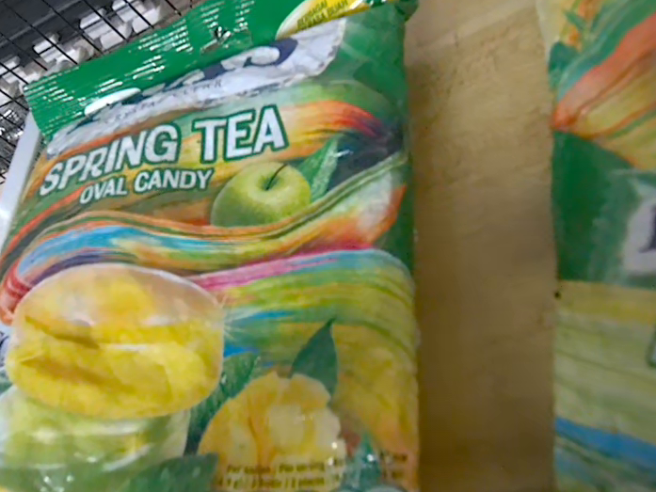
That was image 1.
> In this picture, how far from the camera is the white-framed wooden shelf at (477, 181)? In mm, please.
140 millimeters
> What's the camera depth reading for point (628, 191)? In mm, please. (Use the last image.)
96 millimeters
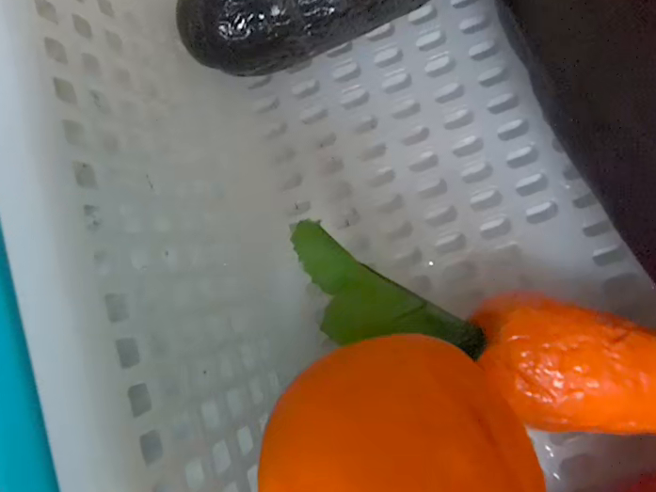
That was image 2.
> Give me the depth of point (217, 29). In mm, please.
191 millimeters
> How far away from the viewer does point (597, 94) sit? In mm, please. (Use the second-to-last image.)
108 millimeters
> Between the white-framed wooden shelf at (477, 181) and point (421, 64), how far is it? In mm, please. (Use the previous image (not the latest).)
42 millimeters
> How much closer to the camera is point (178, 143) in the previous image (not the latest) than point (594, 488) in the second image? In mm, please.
59 millimeters
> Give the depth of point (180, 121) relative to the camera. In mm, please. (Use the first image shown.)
155 millimeters
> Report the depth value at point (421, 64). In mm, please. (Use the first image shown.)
167 millimeters
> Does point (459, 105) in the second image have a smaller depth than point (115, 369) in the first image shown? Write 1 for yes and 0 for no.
0
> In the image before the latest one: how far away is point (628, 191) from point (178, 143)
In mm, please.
98 millimeters
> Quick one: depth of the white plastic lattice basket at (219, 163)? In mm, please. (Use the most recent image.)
208 millimeters
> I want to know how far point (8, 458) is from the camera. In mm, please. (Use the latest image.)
126 millimeters
